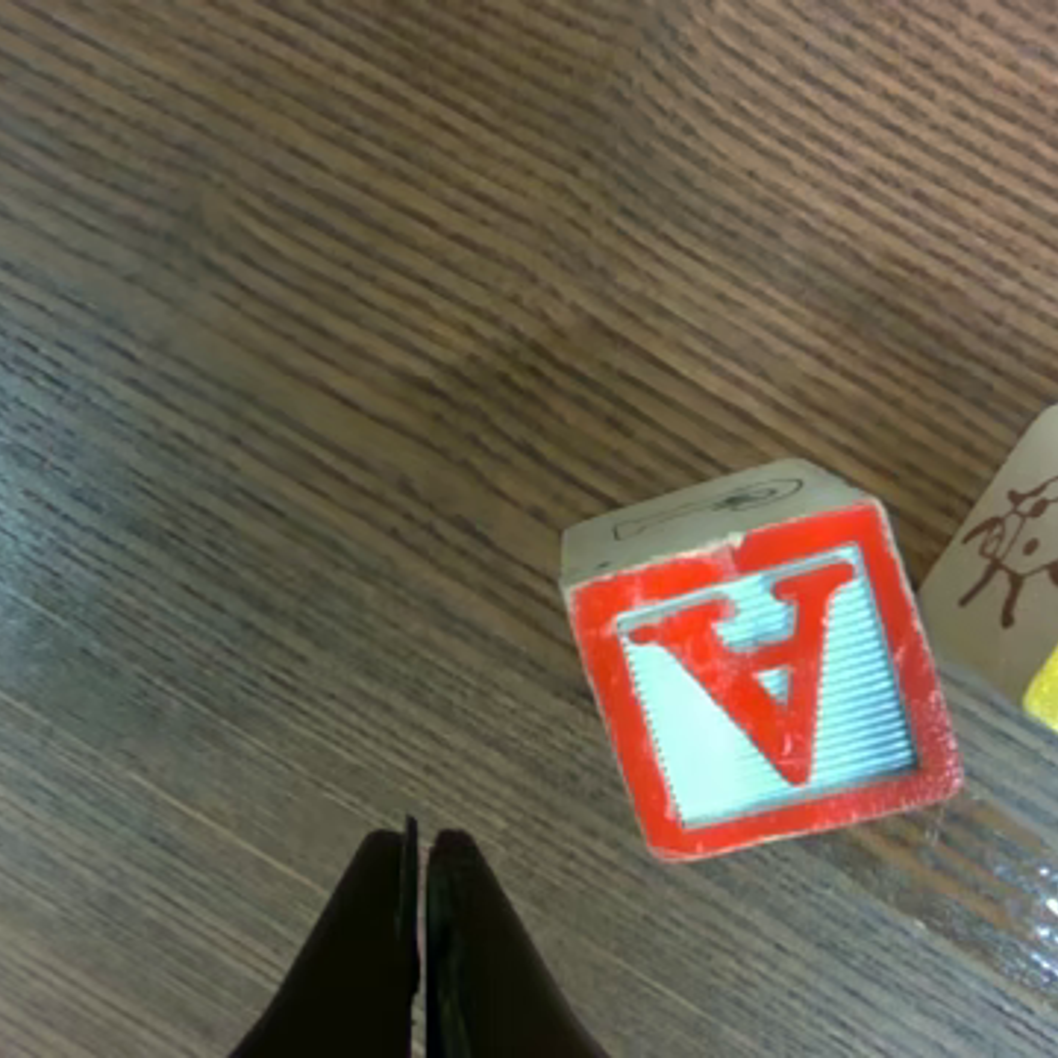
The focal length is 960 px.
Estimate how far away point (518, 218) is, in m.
0.111
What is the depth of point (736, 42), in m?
0.104
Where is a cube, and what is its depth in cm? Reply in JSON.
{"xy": [733, 583], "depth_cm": 8.6}
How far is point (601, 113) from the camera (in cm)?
10.8
